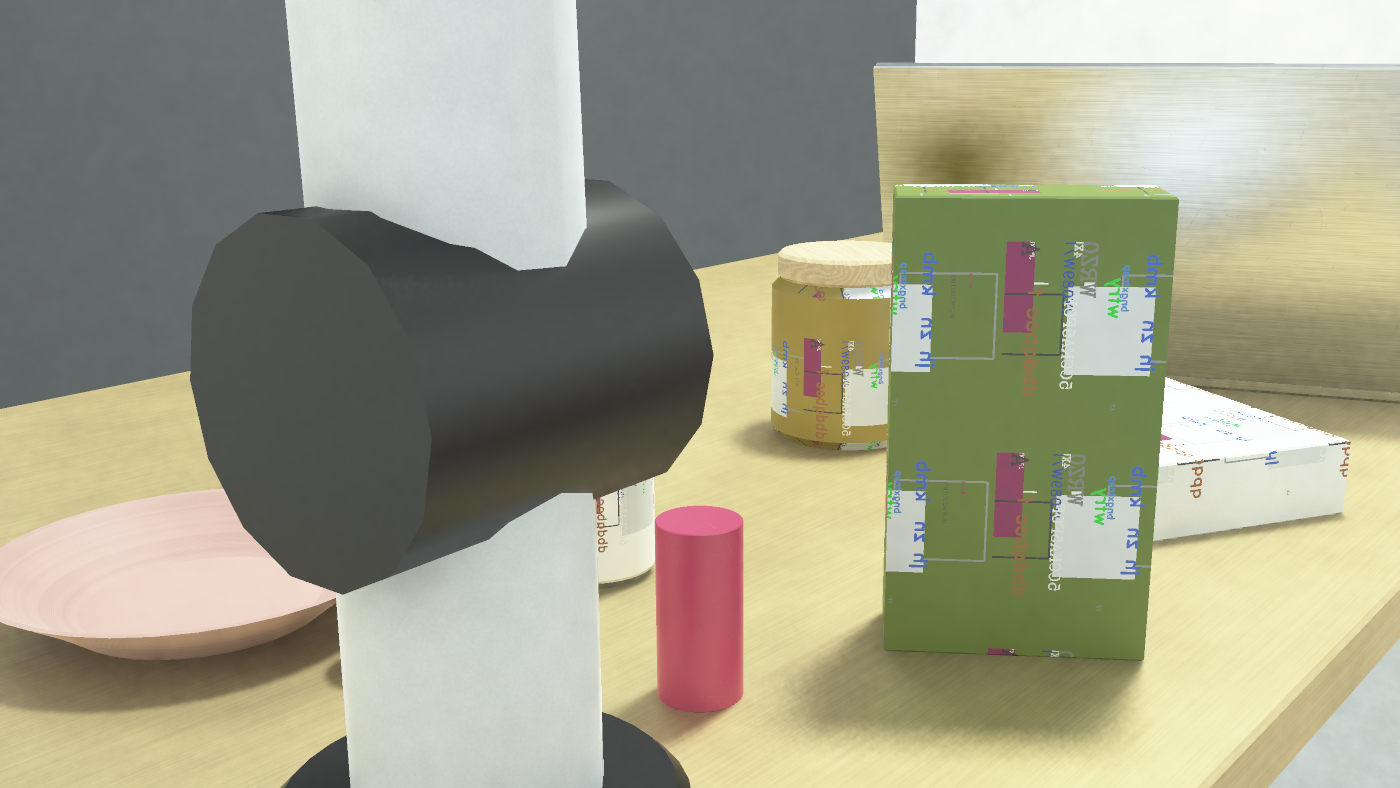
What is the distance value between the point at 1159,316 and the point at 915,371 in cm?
8.7

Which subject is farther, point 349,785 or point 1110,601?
point 1110,601

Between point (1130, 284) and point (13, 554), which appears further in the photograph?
point (13, 554)

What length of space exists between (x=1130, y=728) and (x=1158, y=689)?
0.034m

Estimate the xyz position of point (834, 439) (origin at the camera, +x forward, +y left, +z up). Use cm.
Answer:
(79.2, -7.5, -2.5)

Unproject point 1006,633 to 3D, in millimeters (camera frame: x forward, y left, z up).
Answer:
(534, -115, -90)

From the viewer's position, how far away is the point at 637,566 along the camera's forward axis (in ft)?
1.988

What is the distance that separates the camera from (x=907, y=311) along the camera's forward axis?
50.8 cm

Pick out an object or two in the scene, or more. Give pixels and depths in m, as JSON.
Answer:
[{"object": "jar", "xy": [832, 344], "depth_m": 0.779}, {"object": "box", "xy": [1025, 417], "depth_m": 0.513}]

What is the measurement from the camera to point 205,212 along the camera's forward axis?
2.847m

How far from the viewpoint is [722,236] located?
3.184 meters

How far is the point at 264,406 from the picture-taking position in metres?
0.323

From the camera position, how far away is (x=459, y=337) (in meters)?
0.296

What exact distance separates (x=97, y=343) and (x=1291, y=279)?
2521 mm

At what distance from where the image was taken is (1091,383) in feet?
1.663

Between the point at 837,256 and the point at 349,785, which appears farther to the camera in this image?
the point at 837,256

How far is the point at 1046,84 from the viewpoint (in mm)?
859

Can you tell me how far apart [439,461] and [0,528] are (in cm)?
48.5
